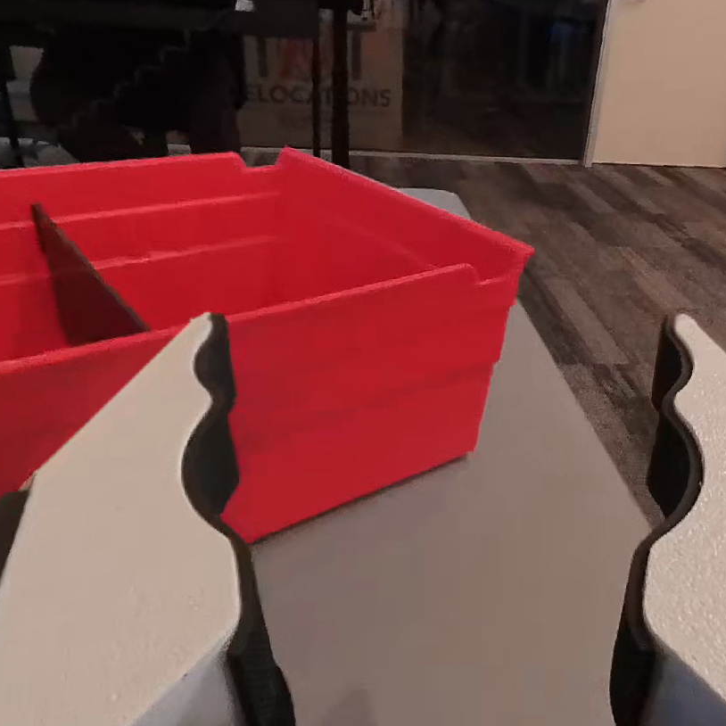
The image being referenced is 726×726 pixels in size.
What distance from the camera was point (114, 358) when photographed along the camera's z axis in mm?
209

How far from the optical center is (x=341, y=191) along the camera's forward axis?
39.0 cm

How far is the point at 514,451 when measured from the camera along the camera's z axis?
342 millimetres

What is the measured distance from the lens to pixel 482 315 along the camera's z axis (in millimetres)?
288

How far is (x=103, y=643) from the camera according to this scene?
74 mm

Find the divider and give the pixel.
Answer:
(81, 289)
